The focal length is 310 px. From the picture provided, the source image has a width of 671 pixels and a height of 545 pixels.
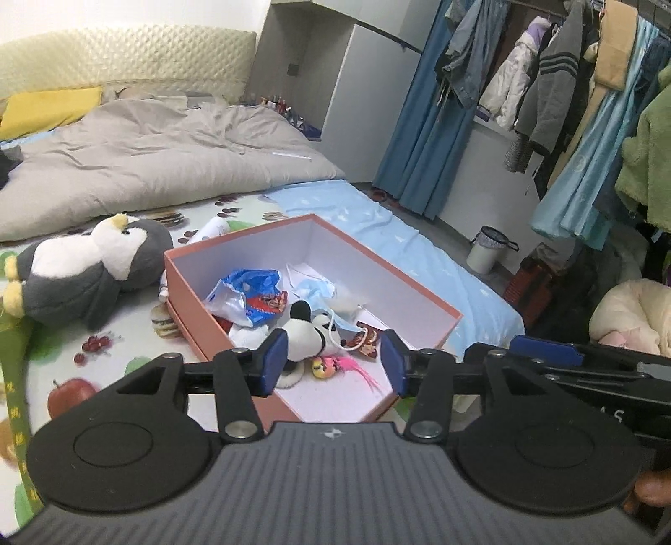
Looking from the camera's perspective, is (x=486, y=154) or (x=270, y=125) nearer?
(x=270, y=125)

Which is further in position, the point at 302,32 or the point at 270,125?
the point at 302,32

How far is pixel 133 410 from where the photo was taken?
2.27 inches

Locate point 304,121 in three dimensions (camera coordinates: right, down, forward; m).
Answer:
(-0.213, -0.989, 2.034)

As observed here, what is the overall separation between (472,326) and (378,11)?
201.4 centimetres

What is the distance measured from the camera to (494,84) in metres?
1.352

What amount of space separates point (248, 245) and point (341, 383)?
276 millimetres

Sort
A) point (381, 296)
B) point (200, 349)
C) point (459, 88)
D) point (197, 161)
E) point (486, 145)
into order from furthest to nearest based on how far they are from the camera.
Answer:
point (486, 145) → point (459, 88) → point (197, 161) → point (381, 296) → point (200, 349)

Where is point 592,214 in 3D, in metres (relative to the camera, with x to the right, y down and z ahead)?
(1.052, -0.201, 0.954)

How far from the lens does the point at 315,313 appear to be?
0.474 m

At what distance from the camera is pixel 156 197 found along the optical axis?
2.111 feet

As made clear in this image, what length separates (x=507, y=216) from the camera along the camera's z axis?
2087 mm

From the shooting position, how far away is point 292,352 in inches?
16.09

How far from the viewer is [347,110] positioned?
2010mm

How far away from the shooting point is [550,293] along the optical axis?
1.392 meters

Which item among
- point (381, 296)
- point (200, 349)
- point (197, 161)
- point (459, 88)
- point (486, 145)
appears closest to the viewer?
point (200, 349)

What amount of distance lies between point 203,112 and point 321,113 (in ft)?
3.453

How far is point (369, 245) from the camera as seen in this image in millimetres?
808

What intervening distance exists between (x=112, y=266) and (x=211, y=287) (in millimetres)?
178

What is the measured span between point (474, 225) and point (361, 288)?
81.53 inches

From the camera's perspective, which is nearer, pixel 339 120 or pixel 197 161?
pixel 197 161

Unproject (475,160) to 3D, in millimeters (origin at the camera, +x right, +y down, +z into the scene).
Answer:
(1090, -804, 2185)

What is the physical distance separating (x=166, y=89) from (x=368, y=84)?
1.357m
